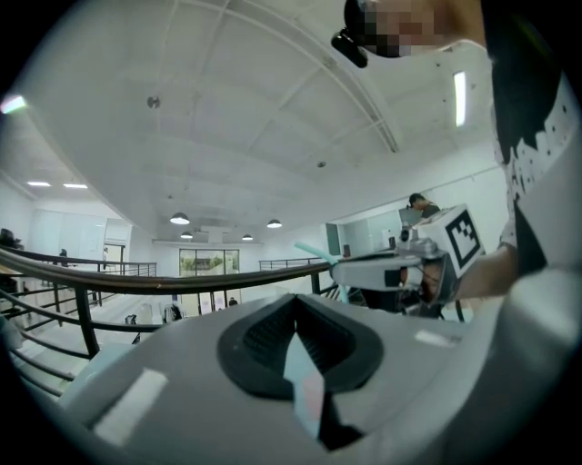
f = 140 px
The estimated depth of the surface at (328, 206) from the camera is 4.5 meters.
Given the surface at (357, 164) and the surface at (188, 255), the farther one from the lens is the surface at (188, 255).
In camera coordinates, the surface at (222, 180) has a depth of 3.8 meters.
The surface at (192, 243) has a depth from the camera of 5.9 meters.
The camera is separated from the surface at (200, 260) by 5.9 meters.
From the viewpoint of this photo, the surface at (240, 119) is 2.2 meters away.
